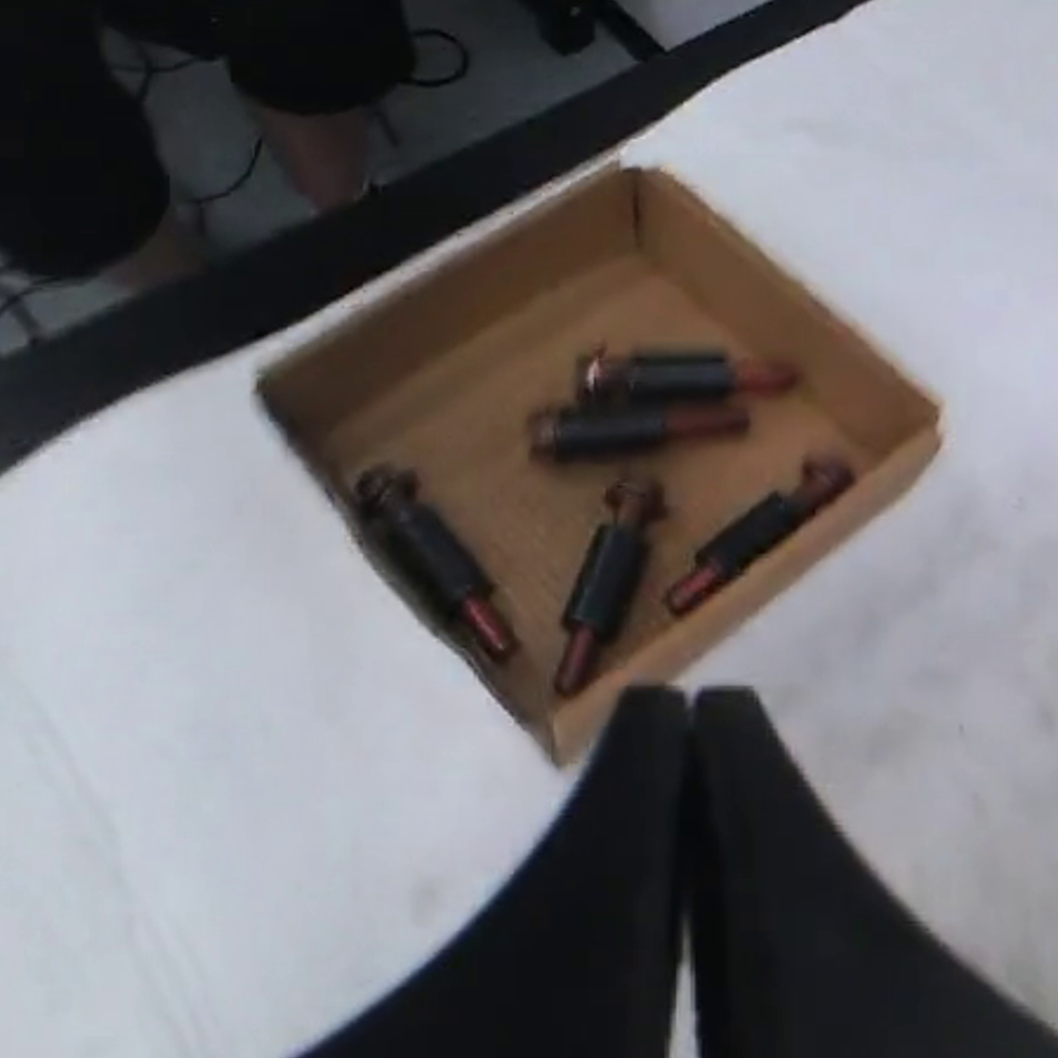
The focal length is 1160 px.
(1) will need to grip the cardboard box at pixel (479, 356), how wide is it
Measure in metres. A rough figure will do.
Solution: My estimate is 0.16 metres.
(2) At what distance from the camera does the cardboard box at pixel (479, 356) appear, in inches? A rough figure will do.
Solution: 16 inches.
